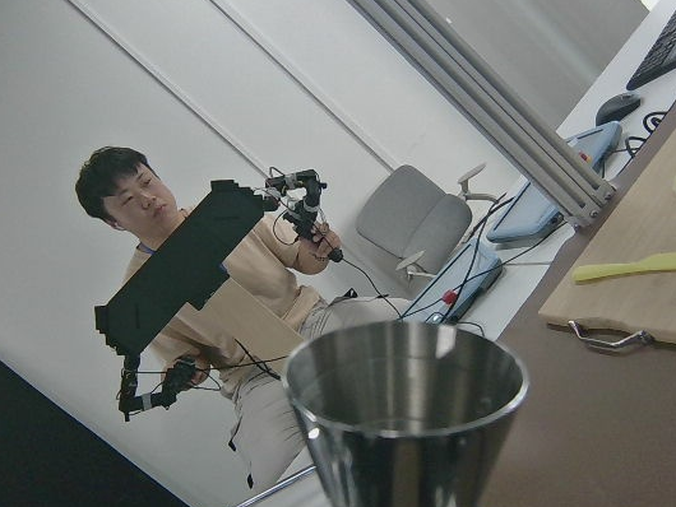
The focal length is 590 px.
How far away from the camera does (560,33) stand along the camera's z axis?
2.623 m

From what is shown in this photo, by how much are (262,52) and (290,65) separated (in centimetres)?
13.3

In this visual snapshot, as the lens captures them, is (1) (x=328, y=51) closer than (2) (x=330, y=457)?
No

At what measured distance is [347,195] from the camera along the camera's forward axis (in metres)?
2.724

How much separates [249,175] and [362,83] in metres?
0.689

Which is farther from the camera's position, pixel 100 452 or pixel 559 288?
pixel 100 452

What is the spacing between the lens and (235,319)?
1280 mm

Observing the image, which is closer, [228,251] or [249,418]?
[228,251]

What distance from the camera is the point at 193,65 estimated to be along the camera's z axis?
2578 mm

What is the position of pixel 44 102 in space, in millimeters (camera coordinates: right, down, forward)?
(-1182, -608, 2426)

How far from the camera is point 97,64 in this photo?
2483 mm

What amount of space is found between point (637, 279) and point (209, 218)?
0.908 meters

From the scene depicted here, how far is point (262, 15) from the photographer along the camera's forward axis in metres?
2.658

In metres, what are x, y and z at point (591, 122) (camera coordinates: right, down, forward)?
(0.593, -0.306, 1.377)

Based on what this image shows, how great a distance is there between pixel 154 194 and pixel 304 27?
1.429m

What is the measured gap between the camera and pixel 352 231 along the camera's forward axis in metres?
2.707

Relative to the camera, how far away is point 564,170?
748mm

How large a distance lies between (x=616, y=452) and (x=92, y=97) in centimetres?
249.1

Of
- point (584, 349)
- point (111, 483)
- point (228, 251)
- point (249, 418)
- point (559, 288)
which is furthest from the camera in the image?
point (111, 483)

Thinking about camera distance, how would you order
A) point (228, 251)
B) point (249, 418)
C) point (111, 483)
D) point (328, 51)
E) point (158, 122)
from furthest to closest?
point (328, 51)
point (158, 122)
point (111, 483)
point (249, 418)
point (228, 251)

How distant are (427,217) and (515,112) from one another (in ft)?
6.222

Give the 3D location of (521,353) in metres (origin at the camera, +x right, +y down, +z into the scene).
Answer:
(0.210, 0.115, 0.674)

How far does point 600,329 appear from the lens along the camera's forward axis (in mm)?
576
